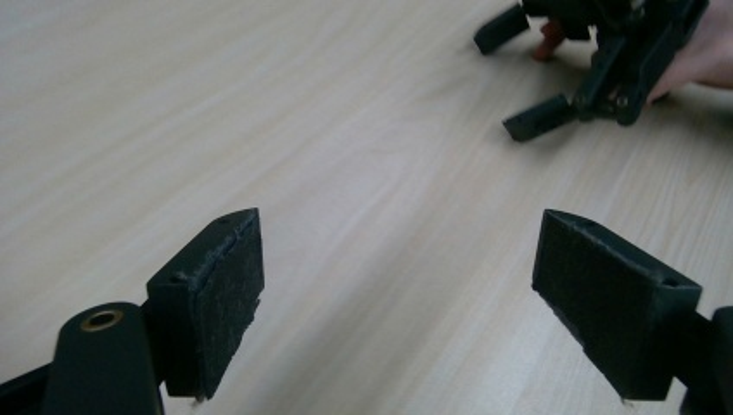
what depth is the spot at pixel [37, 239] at about 191 mm
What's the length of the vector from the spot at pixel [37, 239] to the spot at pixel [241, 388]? about 133 mm
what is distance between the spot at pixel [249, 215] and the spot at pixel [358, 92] about 201 mm
